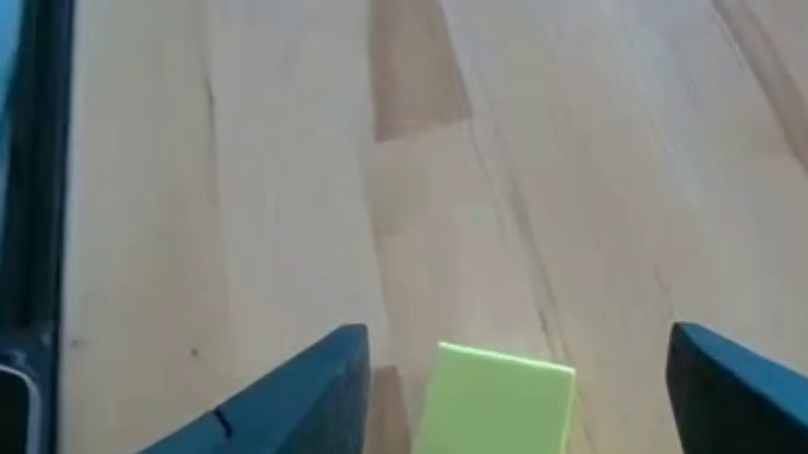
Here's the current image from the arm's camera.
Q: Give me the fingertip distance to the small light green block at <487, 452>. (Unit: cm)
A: About 3.7 centimetres.
